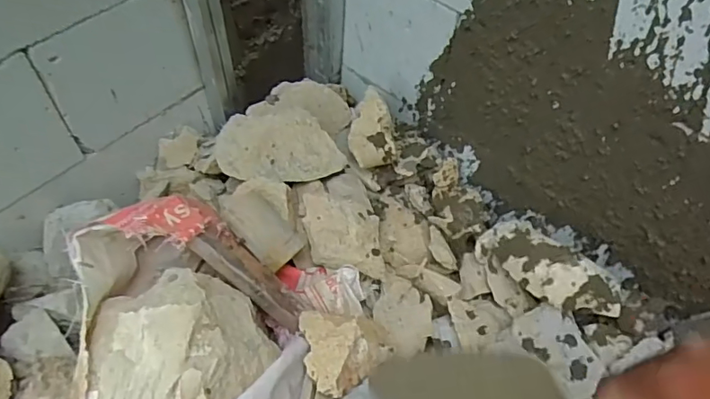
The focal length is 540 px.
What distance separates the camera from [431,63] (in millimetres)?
799

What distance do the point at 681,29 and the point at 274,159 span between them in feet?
1.749

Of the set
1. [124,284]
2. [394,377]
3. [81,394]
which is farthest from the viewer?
[124,284]

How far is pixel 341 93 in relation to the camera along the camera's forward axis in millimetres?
930

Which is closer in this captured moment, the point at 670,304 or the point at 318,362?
the point at 318,362

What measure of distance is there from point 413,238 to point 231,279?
0.960 ft

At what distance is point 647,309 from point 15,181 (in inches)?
35.65

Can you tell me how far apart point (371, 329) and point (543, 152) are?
0.346 m

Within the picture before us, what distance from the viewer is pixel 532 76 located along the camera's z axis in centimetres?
69.6

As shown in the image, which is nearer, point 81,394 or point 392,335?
point 81,394

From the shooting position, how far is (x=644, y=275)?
77.2 centimetres

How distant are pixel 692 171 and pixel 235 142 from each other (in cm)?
60.2

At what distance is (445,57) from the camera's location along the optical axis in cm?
77.4

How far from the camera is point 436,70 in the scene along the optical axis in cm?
80.6

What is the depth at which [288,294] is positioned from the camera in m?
0.735

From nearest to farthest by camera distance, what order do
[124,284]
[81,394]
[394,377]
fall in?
[81,394], [394,377], [124,284]

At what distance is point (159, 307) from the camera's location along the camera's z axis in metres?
0.585

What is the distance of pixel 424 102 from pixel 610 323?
16.99 inches

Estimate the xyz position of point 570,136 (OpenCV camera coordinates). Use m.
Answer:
(0.286, -0.084, 0.714)

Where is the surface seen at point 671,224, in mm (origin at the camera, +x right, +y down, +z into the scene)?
(409, 32, 692)

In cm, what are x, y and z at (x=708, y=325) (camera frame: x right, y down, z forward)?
(48.8, 17.4, 74.0)

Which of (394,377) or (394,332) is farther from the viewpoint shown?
(394,332)

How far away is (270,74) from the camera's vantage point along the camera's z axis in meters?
0.955
